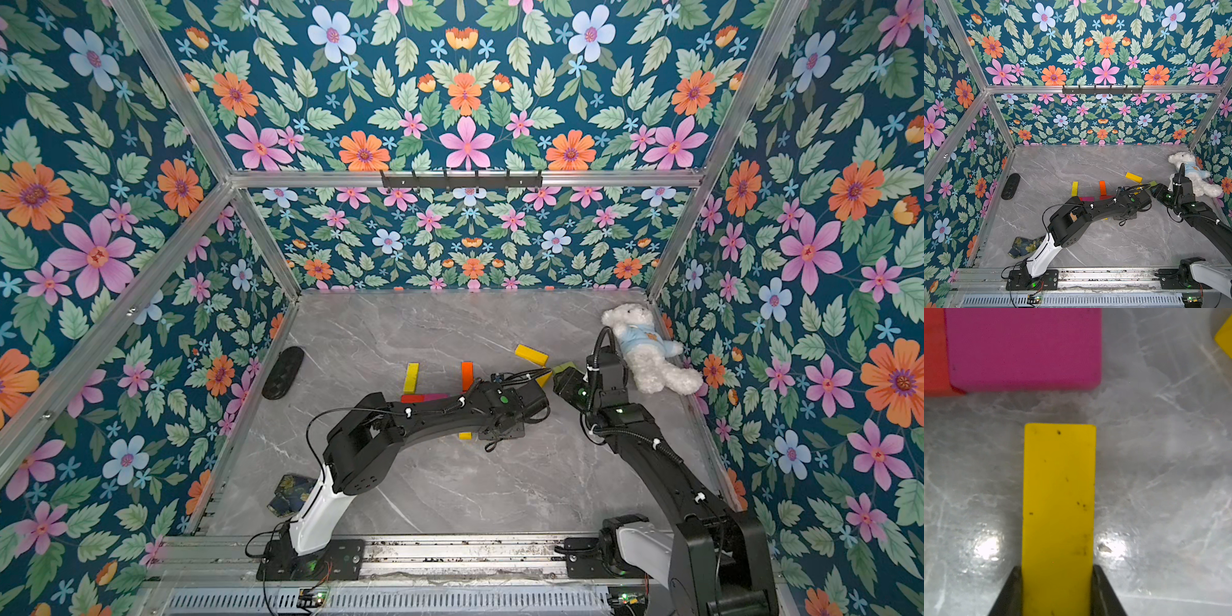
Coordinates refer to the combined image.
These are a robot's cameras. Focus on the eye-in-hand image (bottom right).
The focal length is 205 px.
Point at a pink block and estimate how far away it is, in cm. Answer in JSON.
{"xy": [1023, 346], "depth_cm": 8.1}
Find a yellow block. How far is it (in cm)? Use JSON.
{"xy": [1058, 497], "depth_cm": 7.9}
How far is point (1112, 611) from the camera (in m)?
0.070
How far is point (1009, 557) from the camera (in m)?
0.105
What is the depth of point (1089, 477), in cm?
7.9
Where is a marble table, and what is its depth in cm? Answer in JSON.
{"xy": [1220, 497], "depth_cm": 10.5}
